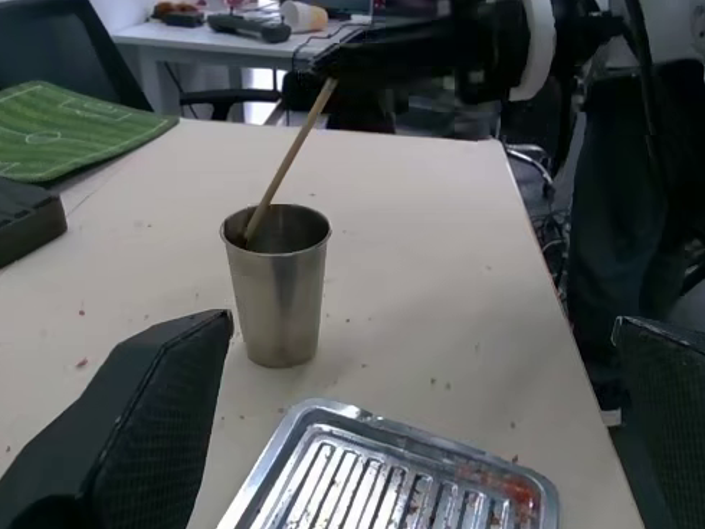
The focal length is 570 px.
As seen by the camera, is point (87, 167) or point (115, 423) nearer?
point (115, 423)

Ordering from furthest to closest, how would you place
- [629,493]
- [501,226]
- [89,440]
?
[501,226], [629,493], [89,440]

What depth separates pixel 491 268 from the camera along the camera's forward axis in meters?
0.46

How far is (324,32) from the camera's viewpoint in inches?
58.18

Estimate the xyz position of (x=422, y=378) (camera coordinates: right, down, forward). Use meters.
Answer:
(0.041, 0.068, 0.333)

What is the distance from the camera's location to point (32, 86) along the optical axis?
0.76m

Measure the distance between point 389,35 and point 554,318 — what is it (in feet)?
0.75

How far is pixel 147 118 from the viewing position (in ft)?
2.41

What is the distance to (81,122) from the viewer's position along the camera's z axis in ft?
2.25

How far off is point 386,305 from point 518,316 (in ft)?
0.31

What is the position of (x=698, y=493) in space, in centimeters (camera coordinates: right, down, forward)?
(4.7, 3.1, 7.2)

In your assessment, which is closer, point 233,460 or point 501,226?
point 233,460

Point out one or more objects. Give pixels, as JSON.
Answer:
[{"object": "wooden skewer", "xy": [289, 163]}]

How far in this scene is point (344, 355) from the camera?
0.35 metres

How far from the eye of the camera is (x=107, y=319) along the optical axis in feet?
1.24

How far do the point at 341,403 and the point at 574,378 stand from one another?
14.7cm

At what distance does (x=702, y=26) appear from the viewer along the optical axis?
0.28 m

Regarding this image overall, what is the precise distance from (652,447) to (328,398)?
0.792 ft
